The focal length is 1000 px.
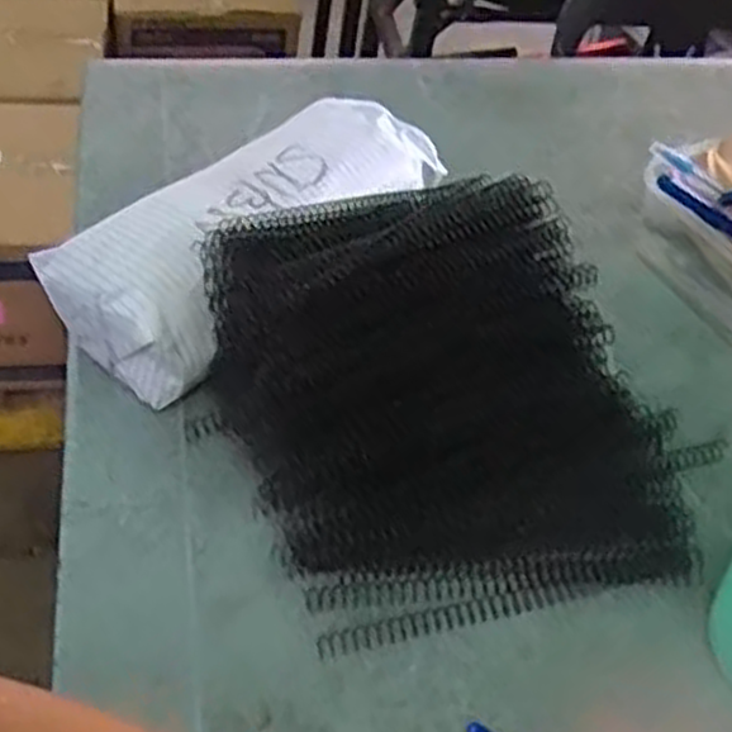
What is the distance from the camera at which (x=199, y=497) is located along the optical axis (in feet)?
1.759

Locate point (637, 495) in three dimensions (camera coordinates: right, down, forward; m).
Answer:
(0.150, 0.072, 0.567)

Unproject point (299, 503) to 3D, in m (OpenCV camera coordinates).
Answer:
(-0.034, 0.071, 0.516)

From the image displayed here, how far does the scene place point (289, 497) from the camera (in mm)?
517

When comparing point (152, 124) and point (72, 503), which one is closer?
point (72, 503)

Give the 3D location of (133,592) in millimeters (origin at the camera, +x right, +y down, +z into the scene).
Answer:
(-118, 115, 506)

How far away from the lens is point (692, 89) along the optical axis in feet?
3.074

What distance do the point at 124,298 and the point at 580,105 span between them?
52.3 centimetres

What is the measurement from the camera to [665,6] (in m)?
1.528

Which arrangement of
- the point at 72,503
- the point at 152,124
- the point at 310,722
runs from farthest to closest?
the point at 152,124 > the point at 72,503 > the point at 310,722

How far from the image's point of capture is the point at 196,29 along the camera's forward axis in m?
1.983

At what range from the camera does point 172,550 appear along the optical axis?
1.729 feet

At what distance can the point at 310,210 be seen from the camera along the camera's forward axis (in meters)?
0.600

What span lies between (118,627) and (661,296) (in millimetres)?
433

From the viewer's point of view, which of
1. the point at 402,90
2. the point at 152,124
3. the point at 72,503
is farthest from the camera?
the point at 402,90

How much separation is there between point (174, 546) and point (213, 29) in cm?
166.5

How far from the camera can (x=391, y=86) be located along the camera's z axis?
90.6cm

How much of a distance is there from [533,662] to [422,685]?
59mm

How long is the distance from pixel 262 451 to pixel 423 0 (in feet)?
4.112

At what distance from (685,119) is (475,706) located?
61.6 centimetres

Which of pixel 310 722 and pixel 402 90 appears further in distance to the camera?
pixel 402 90

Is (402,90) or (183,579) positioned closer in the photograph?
(183,579)

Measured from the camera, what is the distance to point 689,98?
3.030 feet
